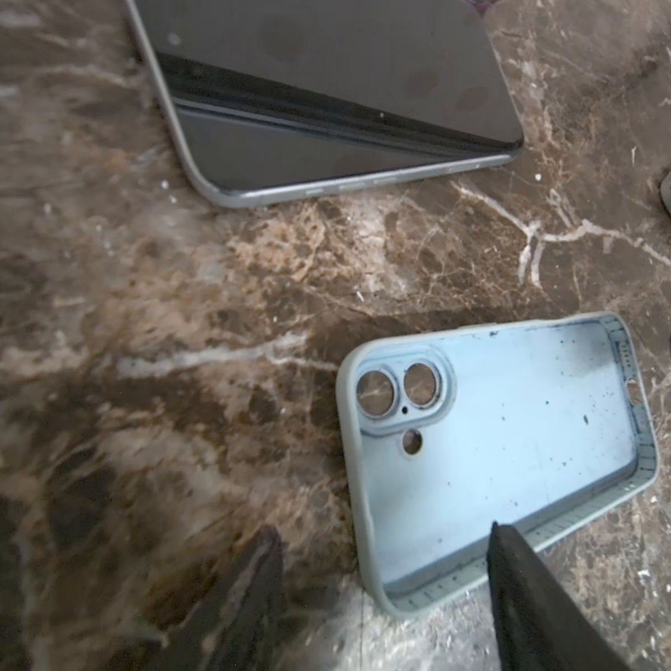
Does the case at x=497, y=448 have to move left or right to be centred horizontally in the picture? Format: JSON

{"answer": "left"}

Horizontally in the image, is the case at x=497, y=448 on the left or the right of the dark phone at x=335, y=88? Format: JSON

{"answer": "right"}

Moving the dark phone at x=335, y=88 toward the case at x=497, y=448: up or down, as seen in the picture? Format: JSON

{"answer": "down"}

